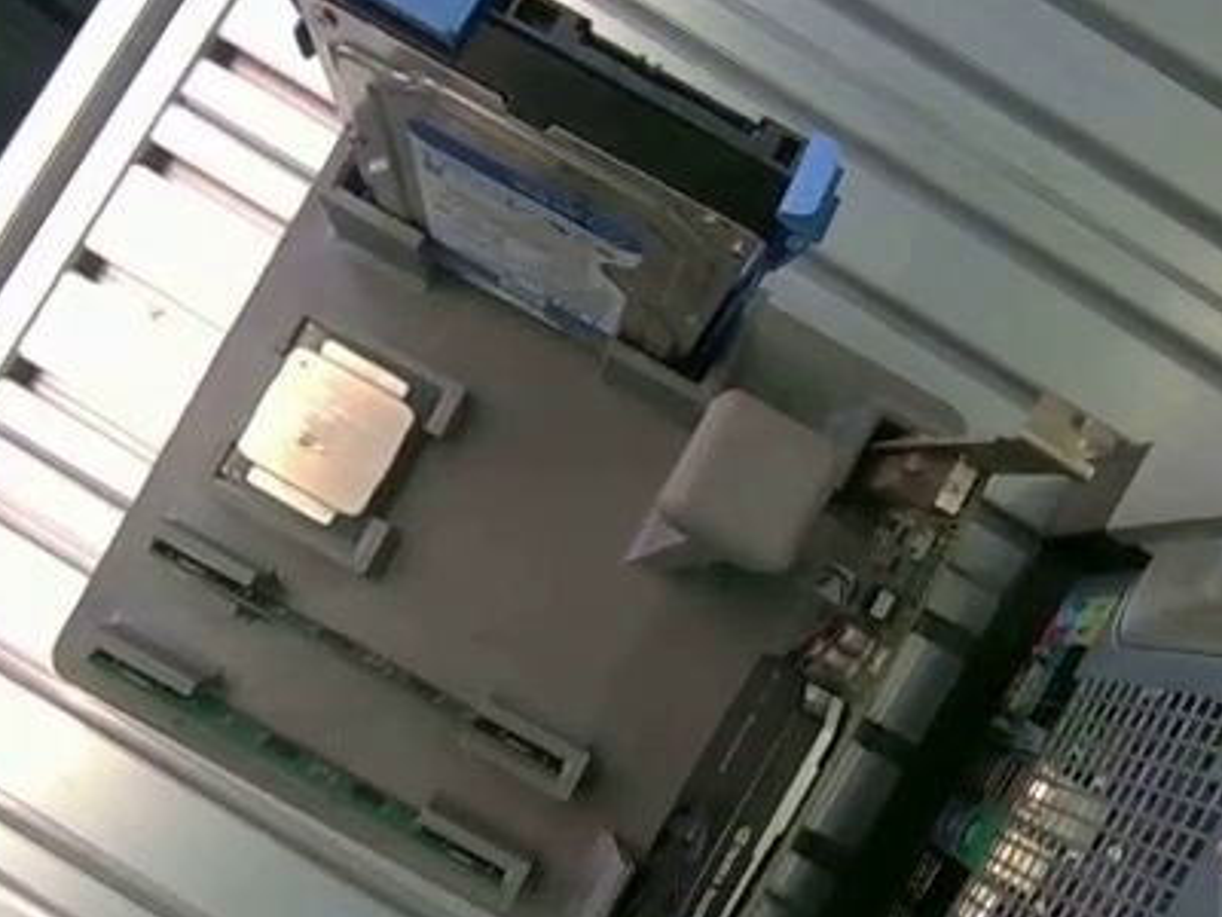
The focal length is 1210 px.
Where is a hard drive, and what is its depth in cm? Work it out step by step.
Position in the image: (578, 181)
Edge pixels: (301, 9), (761, 276)
Apparent size = √((761 - 301)² + (276 - 9)²) = 532 px
True size ≈ 10.5 cm
Distance from the camera = focal length · true size / apparent size = 1210 · 10.5 / 532 = 23.9 cm
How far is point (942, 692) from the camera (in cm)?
38.1
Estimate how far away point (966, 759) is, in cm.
36.4
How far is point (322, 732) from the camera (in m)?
0.37
